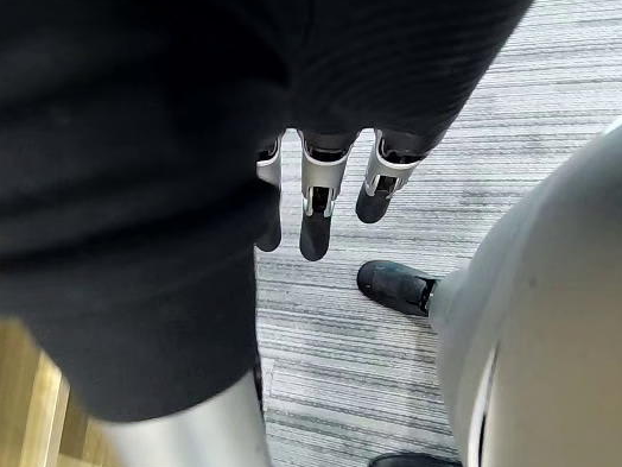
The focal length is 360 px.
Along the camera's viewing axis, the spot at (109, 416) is 6 centimeters out.
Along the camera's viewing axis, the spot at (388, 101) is 8 centimeters out.
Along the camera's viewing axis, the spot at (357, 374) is 53 centimeters out.
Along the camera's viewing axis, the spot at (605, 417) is 9 centimeters out.
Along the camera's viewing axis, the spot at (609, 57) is 55 centimeters out.
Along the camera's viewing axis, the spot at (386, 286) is 53 centimeters out.
